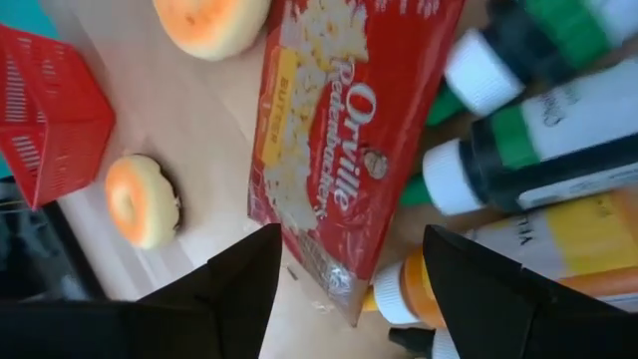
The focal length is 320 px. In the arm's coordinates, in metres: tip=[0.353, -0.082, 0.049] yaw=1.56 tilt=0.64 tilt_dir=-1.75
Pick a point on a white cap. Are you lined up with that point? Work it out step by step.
White cap: at (455, 199)
Spot straight below the gripper: (383, 218)
Error right in the picture ≈ 0.024 m
Error up in the picture ≈ 0.010 m
Picture right, in the arm's axes = (cos(yaw), sin(yaw)) = (cos(1.56), sin(1.56)) = (0.011, 1.000)
Picture up, in the arm's axes = (-sin(yaw), cos(yaw)) = (-1.000, 0.011)
Move = error right * picture right + error up * picture up = 0.024 * (0.011, 1.000) + 0.010 * (-1.000, 0.011) = (-0.010, 0.024) m
New position = tip + move = (0.353, -0.082) + (-0.010, 0.024) = (0.343, -0.058) m
Distance to move = sqrt((-0.010)^2 + 0.024^2) = 0.026 m
Lined up (within 0.02 m)? 0.026 >= 0.02, so no
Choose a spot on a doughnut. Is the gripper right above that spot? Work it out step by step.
Doughnut: at (143, 200)
Spot straight below the gripper: (383, 218)
Error right in the picture ≈ -0.206 m
Error up in the picture ≈ -0.030 m, ignoring height (the point only appears above the landing spot because of the viewpoint)
Picture right, in the arm's axes = (cos(yaw), sin(yaw)) = (cos(1.56), sin(1.56)) = (0.011, 1.000)
Picture up, in the arm's axes = (-sin(yaw), cos(yaw)) = (-1.000, 0.011)
Move = error right * picture right + error up * picture up = -0.206 * (0.011, 1.000) + (-0.030) * (-1.000, 0.011) = (0.028, -0.206) m
New position = tip + move = (0.353, -0.082) + (0.028, -0.206) = (0.381, -0.288) m
Distance to move = sqrt(0.028^2 + (-0.206)^2) = 0.208 m
Lined up (within 0.02 m)? 0.208 >= 0.02, so no
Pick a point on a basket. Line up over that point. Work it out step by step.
Basket: at (56, 113)
Spot straight below the gripper: (383, 218)
Error right in the picture ≈ -0.281 m
Error up in the picture ≈ 0.037 m
Picture right, in the arm's axes = (cos(yaw), sin(yaw)) = (cos(1.56), sin(1.56)) = (0.011, 1.000)
Picture up, in the arm's axes = (-sin(yaw), cos(yaw)) = (-1.000, 0.011)
Move = error right * picture right + error up * picture up = -0.281 * (0.011, 1.000) + 0.037 * (-1.000, 0.011) = (-0.040, -0.281) m
New position = tip + move = (0.353, -0.082) + (-0.040, -0.281) = (0.313, -0.363) m
Distance to move = sqrt((-0.040)^2 + (-0.281)^2) = 0.284 m
Lined up before the move (within 0.02 m)? 0.284 >= 0.02, so no
